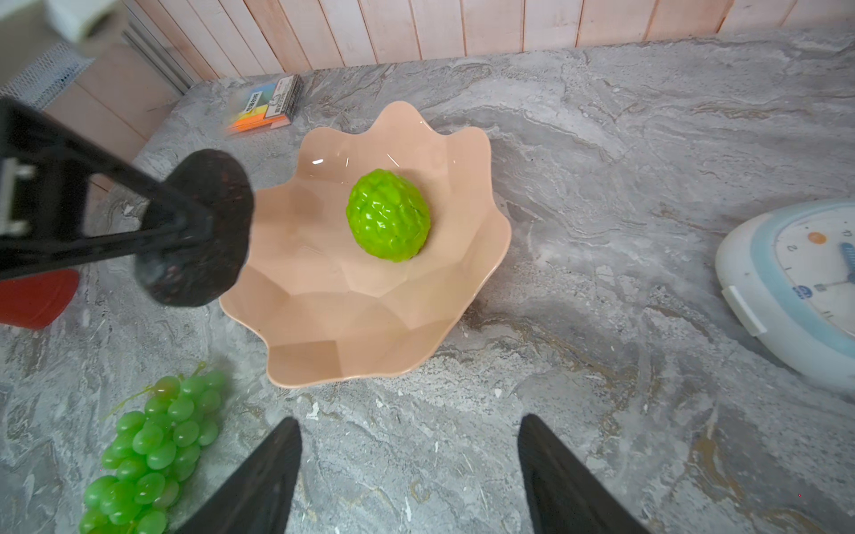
**Question:** How much reach is still needed along the approach axis to get level with the bumpy lime-green ball? Report lengths in centimetres. Digits only.
**Answer:** 17.2

**Question:** What would it take, sideways and vertically, for the arm to point at the bumpy lime-green ball? Report lengths in centimetres.
**Answer:** 2.1 to the left; 1.7 up

